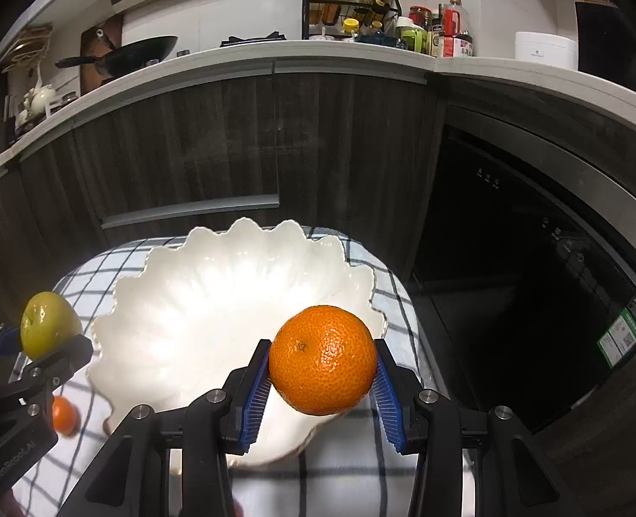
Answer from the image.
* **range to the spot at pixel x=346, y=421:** 18.8 centimetres.
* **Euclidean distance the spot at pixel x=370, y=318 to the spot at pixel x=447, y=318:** 50.1 centimetres.
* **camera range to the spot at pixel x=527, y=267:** 32.7 centimetres.
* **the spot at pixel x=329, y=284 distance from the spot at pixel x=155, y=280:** 20.7 centimetres.
